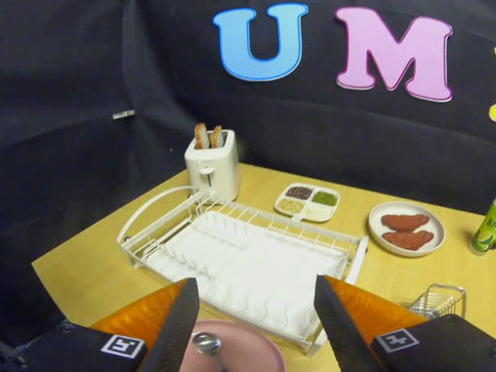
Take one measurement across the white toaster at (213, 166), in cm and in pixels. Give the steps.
Real size ≈ 12.7 cm
Edge pixels: (186, 170), (238, 164)
Apparent size = √((238 − 186)² + (170 − 164)²) = 52 px
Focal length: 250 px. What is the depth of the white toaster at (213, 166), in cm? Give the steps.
Depth = focal length × real size / apparent size = 250 × 12.7 / 52 = 61.1 cm
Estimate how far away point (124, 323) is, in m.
0.08
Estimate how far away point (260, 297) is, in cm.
37.8
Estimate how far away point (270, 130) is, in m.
0.83
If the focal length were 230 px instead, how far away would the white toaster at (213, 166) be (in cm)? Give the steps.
Depth = focal length × real size / apparent size = 230 × 12.7 / 52 = 56.2 cm
